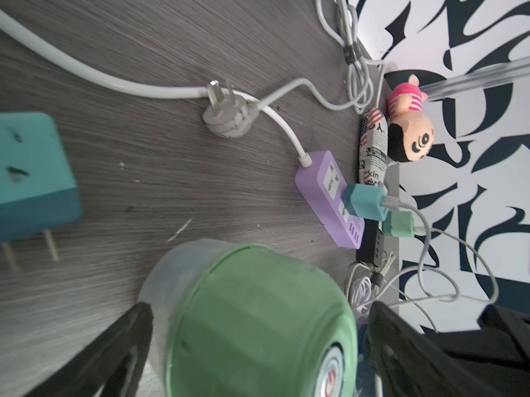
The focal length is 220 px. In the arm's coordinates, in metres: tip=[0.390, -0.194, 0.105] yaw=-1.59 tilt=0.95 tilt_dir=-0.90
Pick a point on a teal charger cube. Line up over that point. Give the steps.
Teal charger cube: pixel (3, 193)
Where the gripper would land: (164, 275)
Gap right in the image: about -0.075 m
Gap up in the image: about 0.049 m
Image right, in the arm's axes = (cos(yaw), sin(yaw)) = (cos(-1.59), sin(-1.59)) = (-0.019, -1.000)
Image up, in the arm's axes = (-sin(yaw), cos(yaw)) = (1.000, -0.019)
Move = gap right * image right + gap up * image up = -0.075 * (-0.019, -1.000) + 0.049 * (1.000, -0.019) = (0.050, 0.074) m
Goal = tip + move = (0.390, -0.194) + (0.050, 0.074) = (0.440, -0.120) m
Length of the move = sqrt(0.050^2 + 0.074^2) = 0.089 m
Already lined up (within 0.02 m)? 0.089 >= 0.02, so no
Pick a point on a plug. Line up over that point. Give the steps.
Plug: pixel (230, 116)
Where the gripper would land: (164, 275)
Gap right in the image: about 0.031 m
Gap up in the image: about 0.105 m
Image right, in the arm's axes = (cos(yaw), sin(yaw)) = (cos(-1.59), sin(-1.59)) = (-0.019, -1.000)
Image up, in the arm's axes = (-sin(yaw), cos(yaw)) = (1.000, -0.019)
Move = gap right * image right + gap up * image up = 0.031 * (-0.019, -1.000) + 0.105 * (1.000, -0.019) = (0.104, -0.033) m
Goal = tip + move = (0.390, -0.194) + (0.104, -0.033) = (0.494, -0.227) m
Length of the move = sqrt(0.104^2 + (-0.033)^2) = 0.109 m
Already lined up (within 0.02 m)? 0.109 >= 0.02, so no
